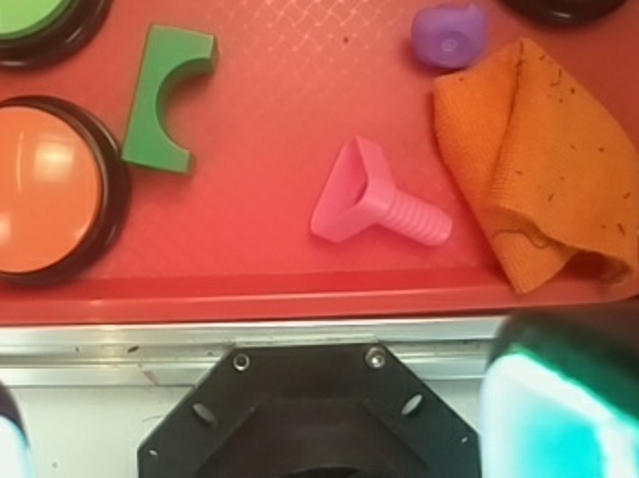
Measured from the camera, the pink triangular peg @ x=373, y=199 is 24.5 centimeters away.
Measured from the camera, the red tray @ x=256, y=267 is 28.4 centimeters away.
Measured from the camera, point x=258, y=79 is 27.9 centimeters away.
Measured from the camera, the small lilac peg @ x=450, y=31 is 25.9 centimeters away.
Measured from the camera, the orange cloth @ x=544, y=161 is 26.2 centimeters away.
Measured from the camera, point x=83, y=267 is 26.8 centimeters away.
